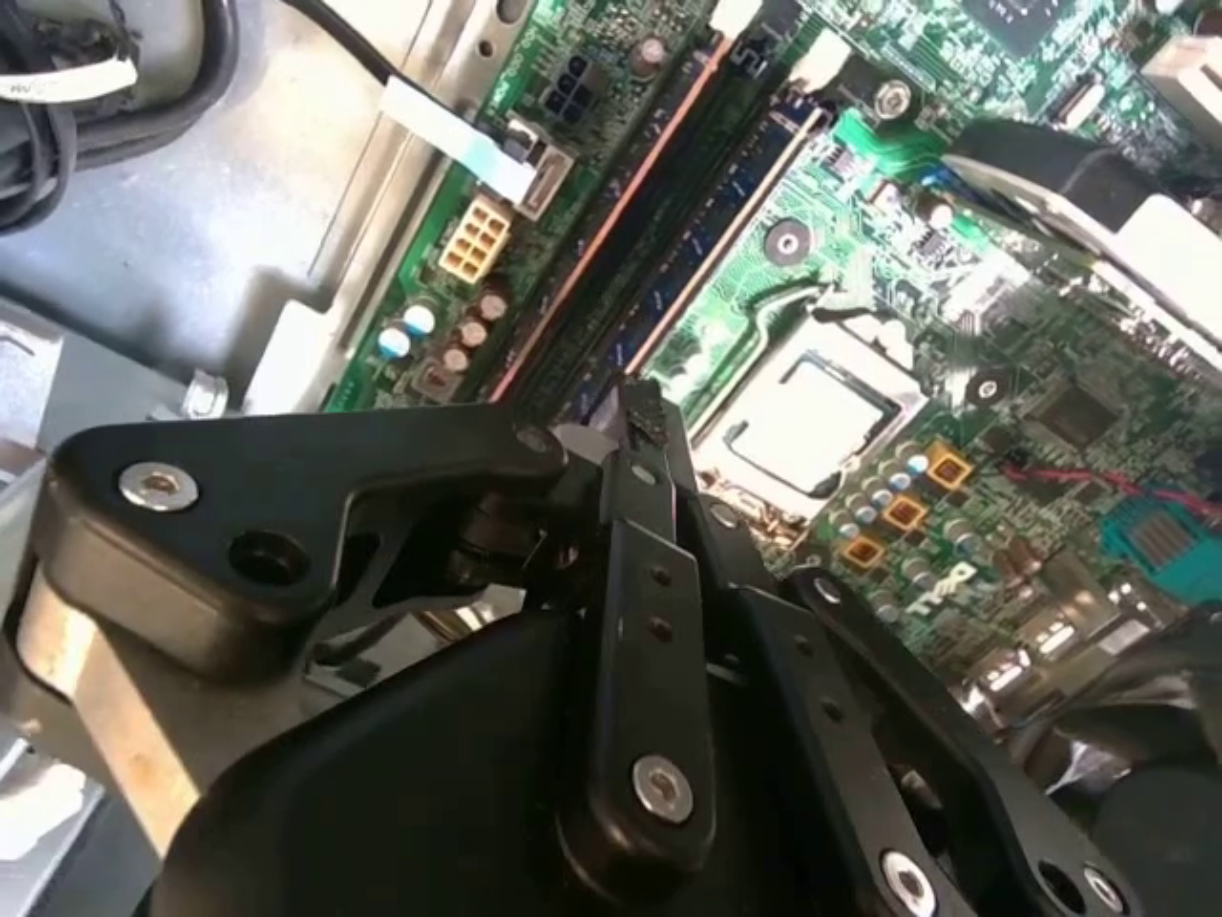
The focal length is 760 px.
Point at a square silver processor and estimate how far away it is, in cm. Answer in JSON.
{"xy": [825, 402], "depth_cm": 21.2}
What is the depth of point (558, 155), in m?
0.173
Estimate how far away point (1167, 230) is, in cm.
12.2
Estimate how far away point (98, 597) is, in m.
0.065
